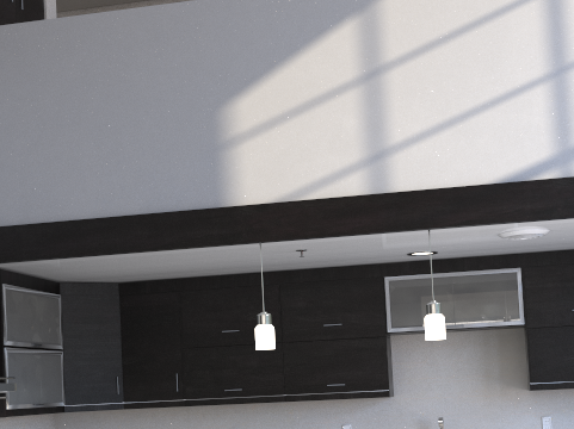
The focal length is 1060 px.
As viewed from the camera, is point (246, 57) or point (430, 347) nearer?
point (246, 57)

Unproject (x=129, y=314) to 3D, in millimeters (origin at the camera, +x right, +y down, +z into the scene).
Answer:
(-1128, 712, 7511)

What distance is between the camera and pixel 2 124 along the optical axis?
18.8 feet

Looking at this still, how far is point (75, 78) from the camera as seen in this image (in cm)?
568

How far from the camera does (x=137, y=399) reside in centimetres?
740

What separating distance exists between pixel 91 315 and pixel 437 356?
2453 mm

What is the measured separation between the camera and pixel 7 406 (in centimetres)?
629

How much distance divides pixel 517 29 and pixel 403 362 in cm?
291

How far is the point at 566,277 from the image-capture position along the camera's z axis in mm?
6995

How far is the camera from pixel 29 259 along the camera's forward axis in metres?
5.55

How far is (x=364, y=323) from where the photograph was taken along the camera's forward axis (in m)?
7.19

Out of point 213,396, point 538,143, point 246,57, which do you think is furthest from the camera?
point 213,396

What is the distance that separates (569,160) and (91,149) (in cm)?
243

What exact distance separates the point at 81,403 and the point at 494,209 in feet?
11.4

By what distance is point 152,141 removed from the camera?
5.55 metres

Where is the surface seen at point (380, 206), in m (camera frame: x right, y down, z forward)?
(0.46, -0.03, 5.25)

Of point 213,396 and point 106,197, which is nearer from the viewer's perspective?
point 106,197

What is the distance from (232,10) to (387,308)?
251 cm

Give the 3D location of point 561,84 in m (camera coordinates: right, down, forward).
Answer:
(1.31, -0.62, 5.20)

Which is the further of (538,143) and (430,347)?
(430,347)

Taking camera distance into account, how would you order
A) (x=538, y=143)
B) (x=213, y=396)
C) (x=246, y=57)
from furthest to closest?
(x=213, y=396)
(x=246, y=57)
(x=538, y=143)

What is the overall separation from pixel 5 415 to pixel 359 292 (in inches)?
98.2

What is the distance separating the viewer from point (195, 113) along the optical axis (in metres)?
5.53
